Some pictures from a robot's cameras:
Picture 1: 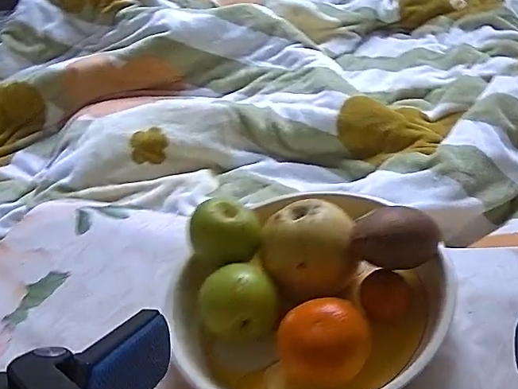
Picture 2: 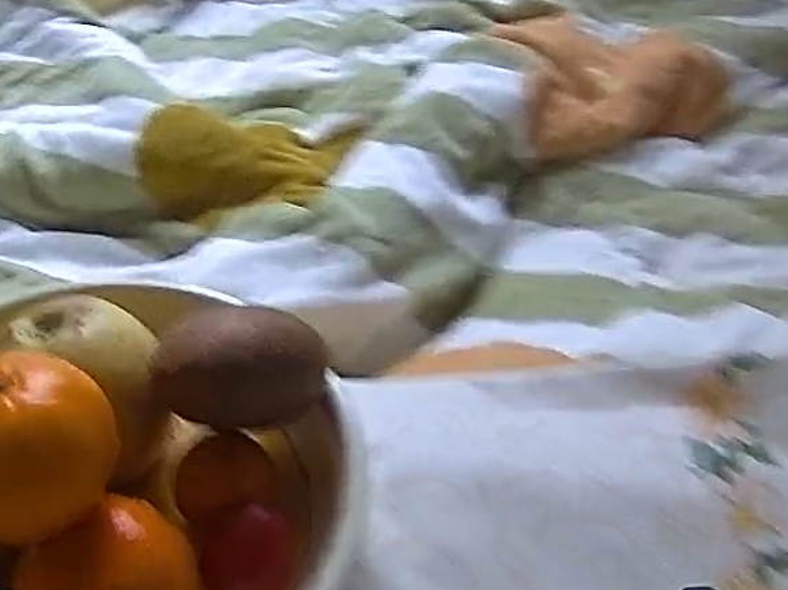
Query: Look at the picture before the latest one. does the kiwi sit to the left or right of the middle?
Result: Right.
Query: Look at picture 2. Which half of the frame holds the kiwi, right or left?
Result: Left.
